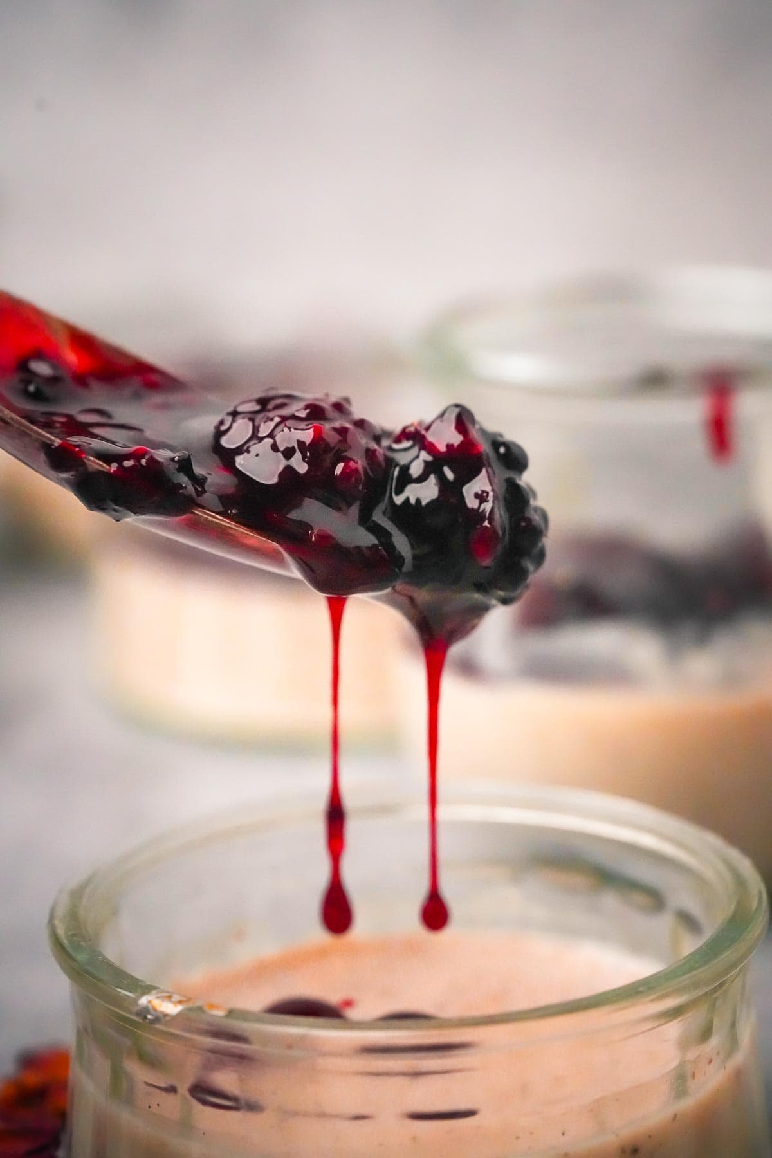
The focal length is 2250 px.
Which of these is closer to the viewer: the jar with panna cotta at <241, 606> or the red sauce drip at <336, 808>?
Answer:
The red sauce drip.
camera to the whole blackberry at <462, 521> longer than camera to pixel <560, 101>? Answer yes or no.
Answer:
No.
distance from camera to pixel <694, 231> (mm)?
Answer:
511 mm.
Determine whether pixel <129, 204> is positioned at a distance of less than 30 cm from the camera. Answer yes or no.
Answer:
No.
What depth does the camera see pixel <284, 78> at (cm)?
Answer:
50.5 cm.
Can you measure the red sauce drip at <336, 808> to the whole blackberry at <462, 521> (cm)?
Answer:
4.5 cm.
